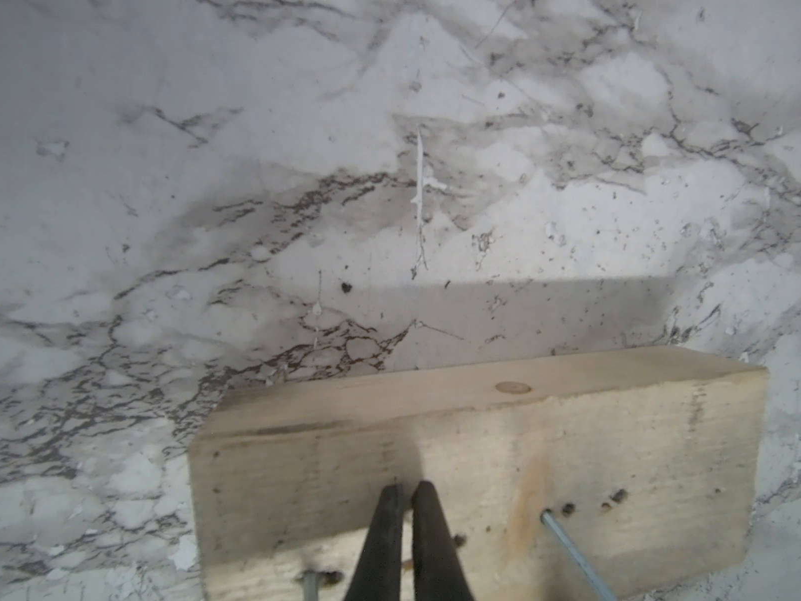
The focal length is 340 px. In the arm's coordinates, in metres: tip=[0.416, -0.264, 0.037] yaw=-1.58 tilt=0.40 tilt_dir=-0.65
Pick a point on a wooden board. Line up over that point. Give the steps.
Wooden board: pixel (643, 422)
Where the gripper would land: (381, 444)
Gap right in the picture ≈ 0.074 m
Gap up in the picture ≈ 0.016 m
Picture right, in the arm's axes = (cos(yaw), sin(yaw)) = (cos(-1.58), sin(-1.58)) = (-0.009, -1.000)
Picture up, in the arm's axes = (-sin(yaw), cos(yaw)) = (1.000, -0.009)
Move = gap right × picture right + gap up × picture up = 0.074 × (-0.009, -1.000) + 0.016 × (1.000, -0.009) = (0.015, -0.074) m
Target = tip + move = (0.416, -0.264) + (0.015, -0.074) = (0.431, -0.338) m
Distance to move = √(0.015² + (-0.074)²) = 0.076 m
Already lined up (within 0.02 m)? 0.076 ≥ 0.02, so no
